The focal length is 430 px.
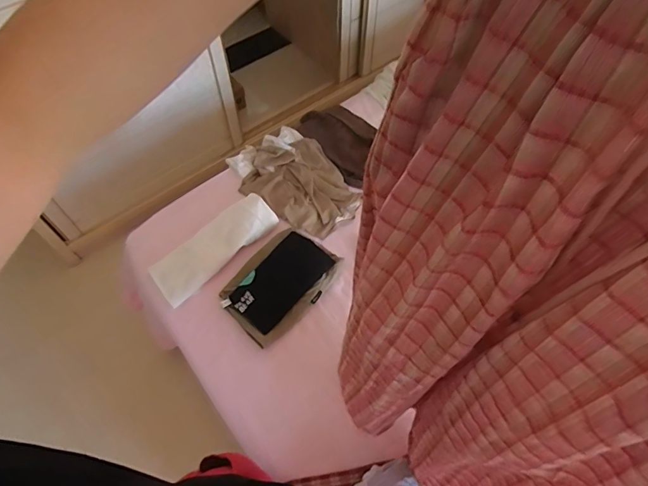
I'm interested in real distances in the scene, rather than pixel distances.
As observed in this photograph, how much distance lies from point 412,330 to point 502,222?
0.176 meters

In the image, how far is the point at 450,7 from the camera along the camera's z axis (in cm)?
26.9

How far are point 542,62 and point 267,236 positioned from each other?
941 mm

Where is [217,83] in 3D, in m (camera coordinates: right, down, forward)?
(-0.393, -0.584, 1.570)

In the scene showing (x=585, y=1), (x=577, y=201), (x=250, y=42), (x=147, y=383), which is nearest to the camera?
(x=585, y=1)

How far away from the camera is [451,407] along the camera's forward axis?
19.16 inches

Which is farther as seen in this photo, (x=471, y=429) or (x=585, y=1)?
(x=471, y=429)

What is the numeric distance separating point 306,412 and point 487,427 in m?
0.534

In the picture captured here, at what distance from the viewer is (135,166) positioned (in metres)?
1.575

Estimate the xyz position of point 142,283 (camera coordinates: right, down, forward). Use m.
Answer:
(-0.469, 0.104, 1.098)

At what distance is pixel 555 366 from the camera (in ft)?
1.050

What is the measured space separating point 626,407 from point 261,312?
2.644 ft

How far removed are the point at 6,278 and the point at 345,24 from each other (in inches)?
64.34

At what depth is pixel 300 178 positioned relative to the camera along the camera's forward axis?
1.244 metres

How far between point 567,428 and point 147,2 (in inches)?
15.18

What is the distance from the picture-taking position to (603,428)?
289 mm

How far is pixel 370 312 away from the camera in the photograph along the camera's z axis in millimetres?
474

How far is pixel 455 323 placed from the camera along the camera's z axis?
0.396m

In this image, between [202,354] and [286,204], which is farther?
[286,204]

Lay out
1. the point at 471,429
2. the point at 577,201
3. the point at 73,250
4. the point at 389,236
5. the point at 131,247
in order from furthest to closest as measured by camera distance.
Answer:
the point at 73,250 > the point at 131,247 > the point at 471,429 > the point at 389,236 > the point at 577,201

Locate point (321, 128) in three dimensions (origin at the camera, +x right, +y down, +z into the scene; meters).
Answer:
(-0.009, -0.381, 1.434)

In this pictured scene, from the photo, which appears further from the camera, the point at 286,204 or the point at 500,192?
the point at 286,204

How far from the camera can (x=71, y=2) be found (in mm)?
221
